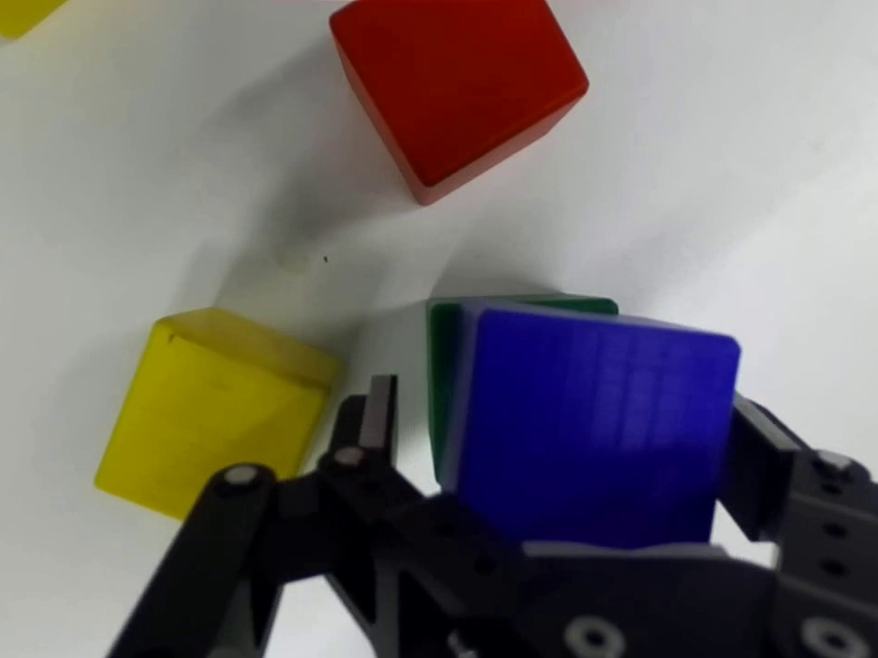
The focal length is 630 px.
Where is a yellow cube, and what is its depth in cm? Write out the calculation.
Location: (231, 382)
Edges: (130, 387), (305, 455)
Span in the image = sqrt((305 - 130)^2 + (455 - 387)^2) = 188 px
Actual span: about 4.9 cm
Distance from the camera = focal length * actual span / span in the image = 630 * 4.9 / 188 = 16.4 cm
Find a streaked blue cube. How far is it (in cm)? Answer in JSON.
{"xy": [589, 430], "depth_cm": 12.2}
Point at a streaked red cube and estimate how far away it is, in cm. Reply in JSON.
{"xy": [463, 69], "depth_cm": 15.7}
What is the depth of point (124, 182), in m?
0.207
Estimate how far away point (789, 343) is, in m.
0.216
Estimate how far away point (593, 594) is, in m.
0.077
